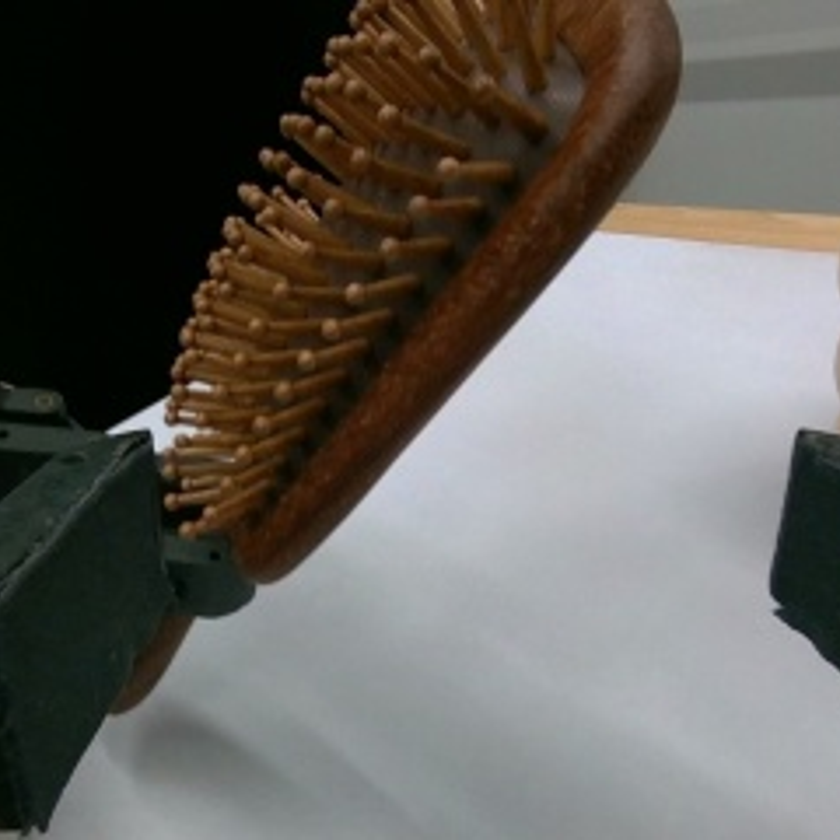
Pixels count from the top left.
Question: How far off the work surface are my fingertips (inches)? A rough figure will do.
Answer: 5

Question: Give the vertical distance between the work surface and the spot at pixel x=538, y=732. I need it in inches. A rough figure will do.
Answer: 0

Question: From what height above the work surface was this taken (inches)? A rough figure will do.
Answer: 8

